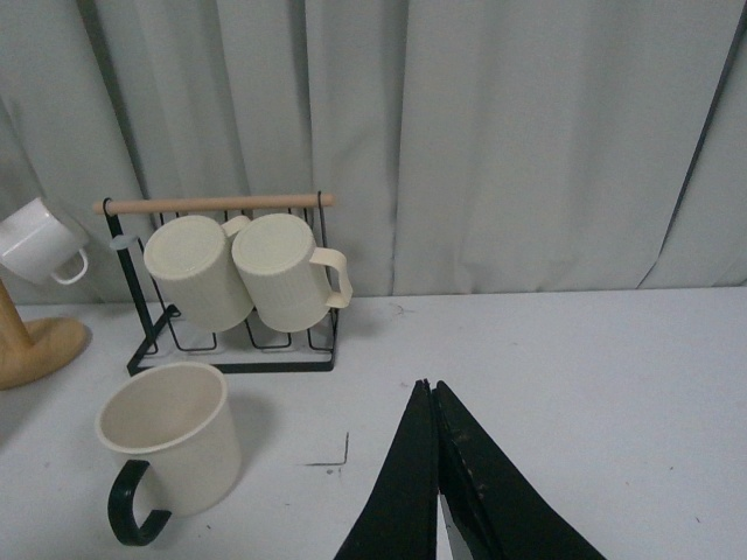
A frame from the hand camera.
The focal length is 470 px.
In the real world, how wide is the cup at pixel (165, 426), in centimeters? 8.3
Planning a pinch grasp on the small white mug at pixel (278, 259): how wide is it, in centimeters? 8.6
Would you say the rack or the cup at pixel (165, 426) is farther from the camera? rack
